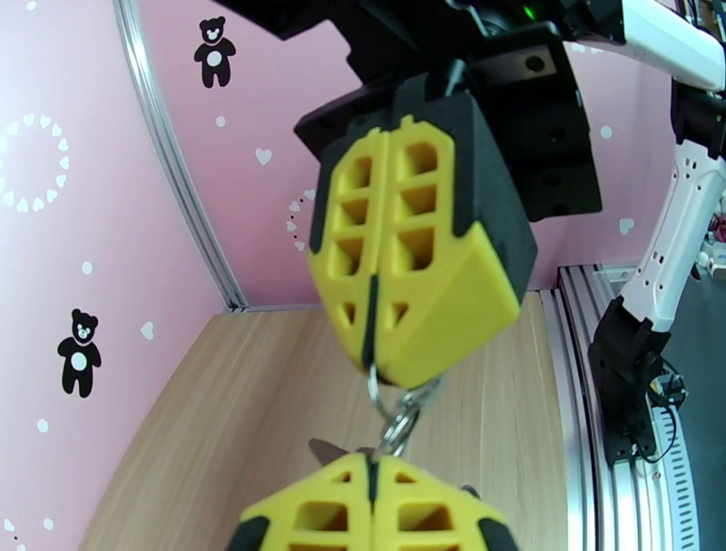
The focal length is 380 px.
Quick one: depth of pixel <604, 300>? Give it in inches. Return JSON. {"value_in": 22.1}
For this photo, is pixel <512, 517> or pixel <160, 167> closer to the camera? Return JSON. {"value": "pixel <512, 517>"}
Need to know if pixel <181, 166> is further from the camera than pixel <644, 368>. Return JSON. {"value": true}
Camera-to-pixel <456, 67> range? Give it in inches. Return JSON. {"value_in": 3.8}
Pixel <181, 166> and pixel <482, 127>: distance? Give it in inches. Return JSON. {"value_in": 31.9}
What is the distance between pixel <512, 517> and pixel <456, 67>, measured point to point? Give it in inches. Return JSON. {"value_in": 16.2}
Give the 3D distance separating pixel <604, 300> and pixel <644, 368>. Give it in inches. Return JSON. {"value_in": 11.0}
